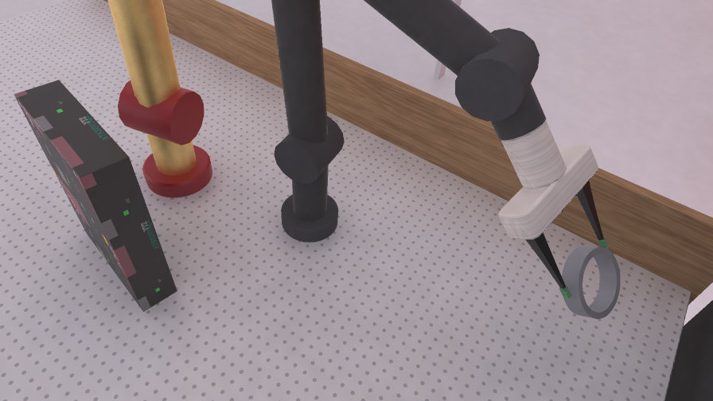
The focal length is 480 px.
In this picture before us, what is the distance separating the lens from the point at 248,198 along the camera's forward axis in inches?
34.48

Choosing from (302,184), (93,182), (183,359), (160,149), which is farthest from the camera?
(160,149)

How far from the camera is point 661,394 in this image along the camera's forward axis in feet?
2.21

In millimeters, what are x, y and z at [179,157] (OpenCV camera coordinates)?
(-307, -74, 831)

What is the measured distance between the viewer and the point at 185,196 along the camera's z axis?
86.2 centimetres

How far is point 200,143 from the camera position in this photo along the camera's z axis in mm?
971

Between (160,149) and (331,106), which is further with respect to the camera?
(331,106)

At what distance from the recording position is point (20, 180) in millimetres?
867

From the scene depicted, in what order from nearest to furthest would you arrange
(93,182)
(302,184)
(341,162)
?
(93,182)
(302,184)
(341,162)

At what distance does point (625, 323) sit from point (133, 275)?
73.4 cm

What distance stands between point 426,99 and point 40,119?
61.1 centimetres

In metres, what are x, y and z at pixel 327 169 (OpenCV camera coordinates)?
(-0.045, -0.049, 0.748)

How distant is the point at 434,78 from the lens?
255.3 centimetres

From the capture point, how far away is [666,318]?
0.76 metres

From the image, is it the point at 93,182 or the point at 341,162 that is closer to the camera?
the point at 93,182

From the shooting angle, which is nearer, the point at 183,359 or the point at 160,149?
the point at 183,359

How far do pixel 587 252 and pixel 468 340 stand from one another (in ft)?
0.70

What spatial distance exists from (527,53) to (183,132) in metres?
0.54

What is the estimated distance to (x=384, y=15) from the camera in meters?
0.52

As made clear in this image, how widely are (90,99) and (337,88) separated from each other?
543mm

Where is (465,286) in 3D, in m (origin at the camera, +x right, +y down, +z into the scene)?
(0.177, 0.140, 0.775)

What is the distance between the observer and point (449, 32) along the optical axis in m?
0.51

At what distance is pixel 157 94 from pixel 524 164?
1.785ft
